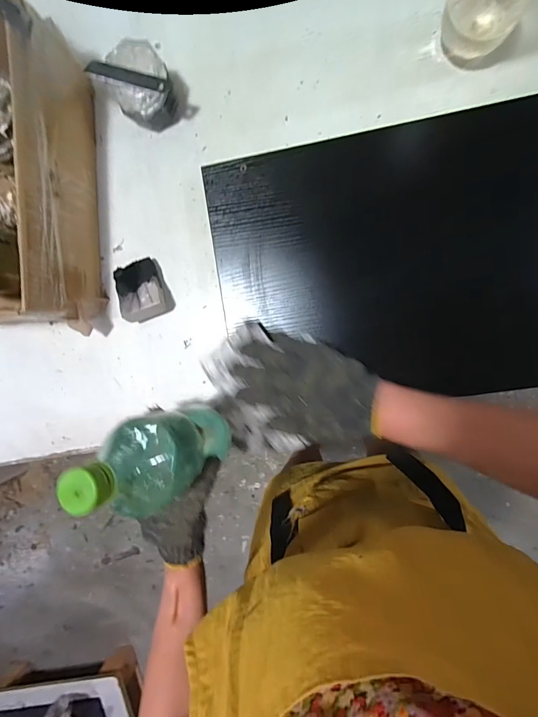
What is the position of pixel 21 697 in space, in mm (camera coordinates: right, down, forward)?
(-1066, 1458, 1534)

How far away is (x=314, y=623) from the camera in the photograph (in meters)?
0.20

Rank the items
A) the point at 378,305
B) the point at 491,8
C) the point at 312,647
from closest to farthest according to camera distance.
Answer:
the point at 312,647 → the point at 491,8 → the point at 378,305

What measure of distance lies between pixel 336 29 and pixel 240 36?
0.382 ft

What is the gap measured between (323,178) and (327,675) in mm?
601

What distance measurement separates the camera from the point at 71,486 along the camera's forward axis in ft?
0.75

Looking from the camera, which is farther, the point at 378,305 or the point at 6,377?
the point at 378,305

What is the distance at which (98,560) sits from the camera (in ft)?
5.18

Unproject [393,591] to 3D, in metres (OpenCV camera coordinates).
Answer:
(0.076, 0.141, 0.216)

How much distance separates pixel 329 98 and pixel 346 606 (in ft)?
1.65

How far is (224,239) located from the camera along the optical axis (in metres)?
0.43

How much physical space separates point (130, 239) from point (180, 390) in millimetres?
208

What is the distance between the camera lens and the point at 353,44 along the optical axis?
420 millimetres

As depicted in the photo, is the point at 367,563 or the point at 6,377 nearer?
the point at 367,563

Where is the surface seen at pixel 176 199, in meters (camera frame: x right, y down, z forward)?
(-0.119, -0.203, 0.456)

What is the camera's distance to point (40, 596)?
166.8cm

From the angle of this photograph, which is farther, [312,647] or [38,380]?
[38,380]

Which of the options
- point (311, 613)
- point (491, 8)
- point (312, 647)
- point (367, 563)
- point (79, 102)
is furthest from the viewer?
point (79, 102)

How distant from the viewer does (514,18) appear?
365mm

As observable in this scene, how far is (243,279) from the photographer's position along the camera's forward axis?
0.43m

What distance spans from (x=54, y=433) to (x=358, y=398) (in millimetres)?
421

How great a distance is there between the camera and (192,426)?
334mm

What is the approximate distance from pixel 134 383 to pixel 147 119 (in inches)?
12.72
